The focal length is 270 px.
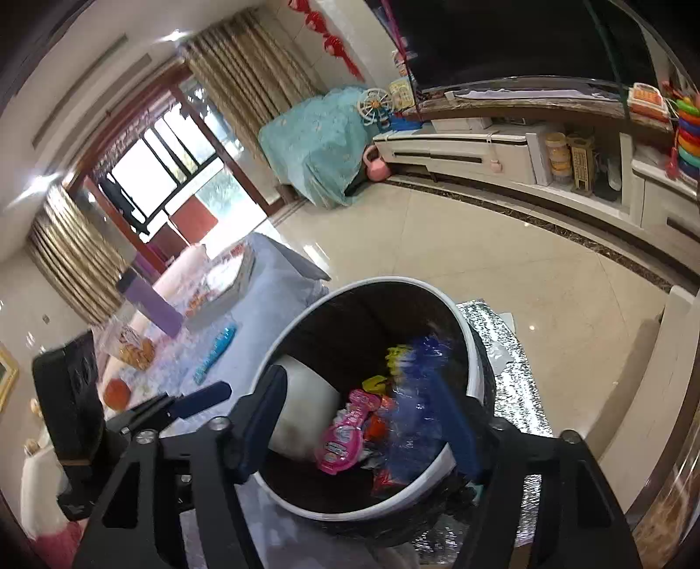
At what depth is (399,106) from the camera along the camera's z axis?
4.150 feet

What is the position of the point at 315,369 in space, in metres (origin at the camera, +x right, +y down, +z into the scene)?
(-0.041, 0.069, 0.267)

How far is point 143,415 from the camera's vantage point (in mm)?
148

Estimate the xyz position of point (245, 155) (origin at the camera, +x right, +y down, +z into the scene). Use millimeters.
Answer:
(-1071, -1417, 2187)

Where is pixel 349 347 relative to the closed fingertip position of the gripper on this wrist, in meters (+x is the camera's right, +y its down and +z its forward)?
(-0.007, 0.012, 0.152)

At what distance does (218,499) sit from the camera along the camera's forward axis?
1.81 inches

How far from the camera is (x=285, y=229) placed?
2.04m

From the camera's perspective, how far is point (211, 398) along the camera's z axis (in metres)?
0.19

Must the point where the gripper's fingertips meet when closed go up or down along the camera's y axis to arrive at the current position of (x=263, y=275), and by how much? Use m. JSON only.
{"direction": "up", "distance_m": 0.081}

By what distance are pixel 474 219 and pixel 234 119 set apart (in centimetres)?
218.8

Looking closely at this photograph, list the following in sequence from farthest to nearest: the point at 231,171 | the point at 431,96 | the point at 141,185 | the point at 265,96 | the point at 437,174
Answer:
the point at 141,185 → the point at 231,171 → the point at 265,96 → the point at 437,174 → the point at 431,96

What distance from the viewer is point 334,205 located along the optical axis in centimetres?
180.6

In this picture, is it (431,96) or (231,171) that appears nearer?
(431,96)

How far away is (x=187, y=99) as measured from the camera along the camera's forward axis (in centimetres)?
165.1

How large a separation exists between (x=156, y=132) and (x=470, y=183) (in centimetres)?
393.4

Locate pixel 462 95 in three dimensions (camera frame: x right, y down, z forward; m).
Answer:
(0.464, -0.899, 0.855)

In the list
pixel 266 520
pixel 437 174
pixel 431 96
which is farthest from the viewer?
pixel 437 174

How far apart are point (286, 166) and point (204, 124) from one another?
110.3 cm

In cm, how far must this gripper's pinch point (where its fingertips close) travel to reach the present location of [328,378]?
15.3

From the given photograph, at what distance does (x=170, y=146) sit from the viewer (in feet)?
8.58

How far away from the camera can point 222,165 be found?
3094 mm

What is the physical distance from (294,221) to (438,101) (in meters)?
1.43

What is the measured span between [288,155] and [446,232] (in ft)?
4.47

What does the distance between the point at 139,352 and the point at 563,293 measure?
113.6 cm

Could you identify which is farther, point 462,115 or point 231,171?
point 231,171

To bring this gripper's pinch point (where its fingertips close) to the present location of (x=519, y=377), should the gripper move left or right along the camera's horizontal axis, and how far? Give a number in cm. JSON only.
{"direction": "right", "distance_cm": 24.0}

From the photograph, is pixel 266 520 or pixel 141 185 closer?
pixel 266 520
